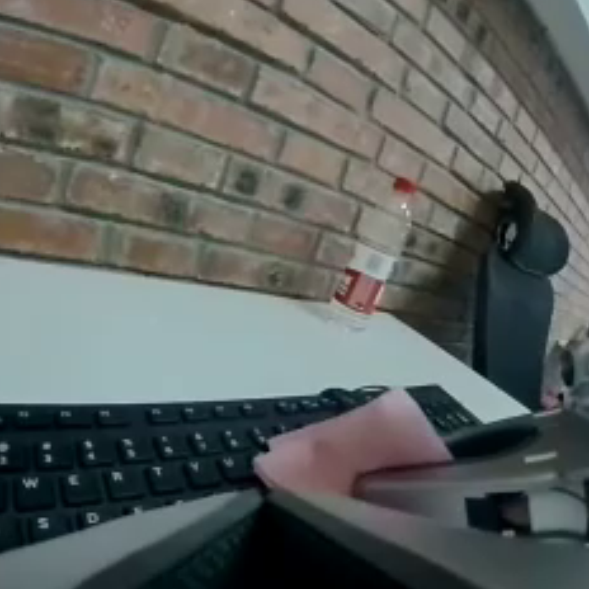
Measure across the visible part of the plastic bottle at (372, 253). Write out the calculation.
Actual size ≈ 21.9 cm
Edge pixels: (347, 326), (400, 178)
Apparent size = √((400 − 347)² + (326 − 178)²) = 157 px
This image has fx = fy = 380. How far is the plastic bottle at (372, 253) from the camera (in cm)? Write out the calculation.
Depth = focal length × actual size / apparent size = 380 × 21.9 / 157 = 53.0 cm
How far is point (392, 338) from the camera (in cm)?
59.0
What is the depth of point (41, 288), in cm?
35.2
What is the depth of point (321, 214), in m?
0.564
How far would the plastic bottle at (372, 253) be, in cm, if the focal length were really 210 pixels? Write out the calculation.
Depth = focal length × actual size / apparent size = 210 × 21.9 / 157 = 29.3 cm
